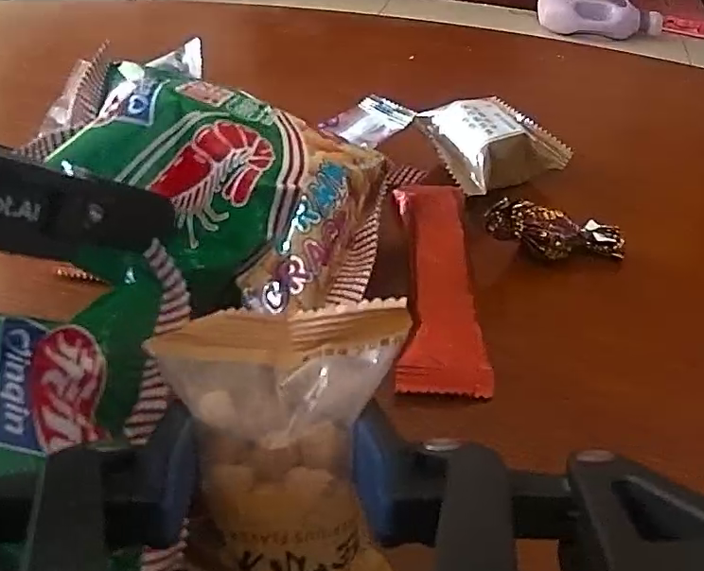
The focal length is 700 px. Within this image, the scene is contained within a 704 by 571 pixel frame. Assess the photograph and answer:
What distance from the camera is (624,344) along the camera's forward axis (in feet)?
0.817

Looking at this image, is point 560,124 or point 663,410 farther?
point 560,124

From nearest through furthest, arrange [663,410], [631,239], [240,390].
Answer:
1. [240,390]
2. [663,410]
3. [631,239]

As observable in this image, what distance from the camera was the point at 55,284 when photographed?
27.4 centimetres

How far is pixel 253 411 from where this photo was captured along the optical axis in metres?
0.113

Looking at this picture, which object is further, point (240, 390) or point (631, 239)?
point (631, 239)

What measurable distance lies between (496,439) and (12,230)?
0.520ft

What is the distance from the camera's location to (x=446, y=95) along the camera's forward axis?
39.8cm

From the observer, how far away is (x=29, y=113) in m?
0.391

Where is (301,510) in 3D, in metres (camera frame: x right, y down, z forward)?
(-0.008, 0.039, 0.117)

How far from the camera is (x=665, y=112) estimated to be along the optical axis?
0.389 m

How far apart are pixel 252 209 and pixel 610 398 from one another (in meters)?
0.138

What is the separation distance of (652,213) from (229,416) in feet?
0.860

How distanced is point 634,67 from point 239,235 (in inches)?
13.75

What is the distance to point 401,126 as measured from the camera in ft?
1.055

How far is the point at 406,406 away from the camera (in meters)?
0.228

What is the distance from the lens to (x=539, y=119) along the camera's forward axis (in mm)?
377

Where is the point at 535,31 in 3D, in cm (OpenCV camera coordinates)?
(48.1, -63.9, 166.8)

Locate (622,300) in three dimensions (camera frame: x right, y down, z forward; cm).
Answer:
(10.9, 0.7, 26.7)

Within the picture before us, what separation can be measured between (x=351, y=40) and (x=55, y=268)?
27.5 centimetres

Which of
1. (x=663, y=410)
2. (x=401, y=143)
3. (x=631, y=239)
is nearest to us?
(x=663, y=410)

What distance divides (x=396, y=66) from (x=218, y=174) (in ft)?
0.821
